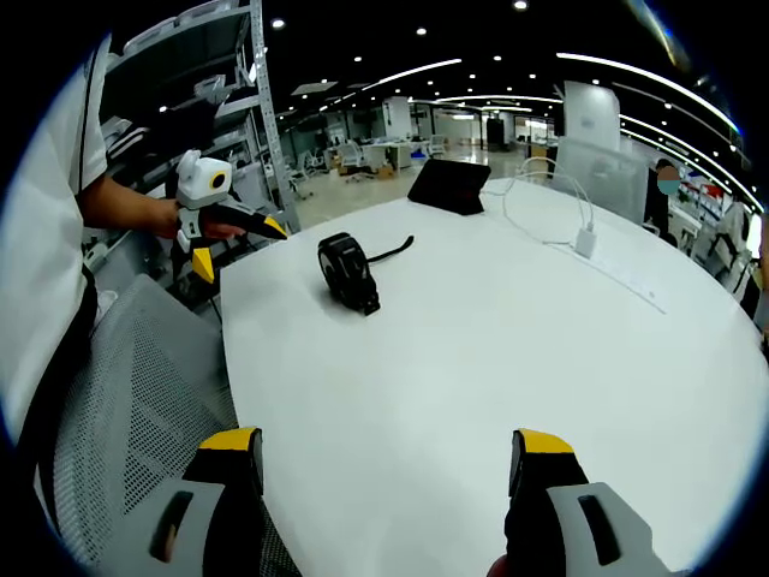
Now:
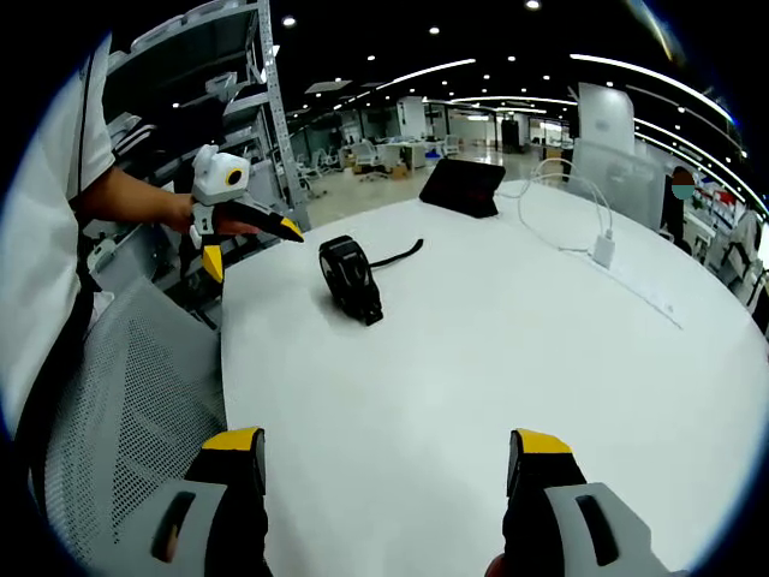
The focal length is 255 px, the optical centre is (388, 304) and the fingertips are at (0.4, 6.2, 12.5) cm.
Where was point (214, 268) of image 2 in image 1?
[205, 271]
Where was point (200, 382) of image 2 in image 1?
[204, 378]
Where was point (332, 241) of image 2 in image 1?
[331, 237]
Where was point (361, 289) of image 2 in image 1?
[359, 281]
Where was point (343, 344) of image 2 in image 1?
[340, 337]
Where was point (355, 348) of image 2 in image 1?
[354, 337]
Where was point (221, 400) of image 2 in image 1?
[228, 395]
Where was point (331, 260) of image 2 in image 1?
[330, 255]
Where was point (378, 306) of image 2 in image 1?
[375, 297]
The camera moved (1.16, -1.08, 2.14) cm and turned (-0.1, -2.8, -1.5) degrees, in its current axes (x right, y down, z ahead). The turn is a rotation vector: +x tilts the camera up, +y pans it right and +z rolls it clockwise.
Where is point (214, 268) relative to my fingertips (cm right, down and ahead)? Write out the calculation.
Same point in image 1: (205, 271)
Lens distortion: too large to triangulate
Depth ≈ 25.0 cm
Right of the camera ≈ -20.7 cm
Down from the camera ≈ -4.3 cm
From the fingertips = (right, down, depth) - fingertips = (-20.7, -4.3, 25.0) - (0.4, 6.2, 12.5) = (-21.1, -10.5, 12.5) cm
Between the fingers? no
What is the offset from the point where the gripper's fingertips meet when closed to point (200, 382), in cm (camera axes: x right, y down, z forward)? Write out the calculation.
Same point in image 1: (204, 378)
Lens distortion: too large to triangulate
Depth ≈ 23.4 cm
Right of the camera ≈ -22.6 cm
Down from the camera ≈ 9.4 cm
From the fingertips = (right, down, depth) - fingertips = (-22.6, 9.4, 23.4) - (0.4, 6.2, 12.5) = (-23.0, 3.2, 10.9) cm
Between the fingers? no
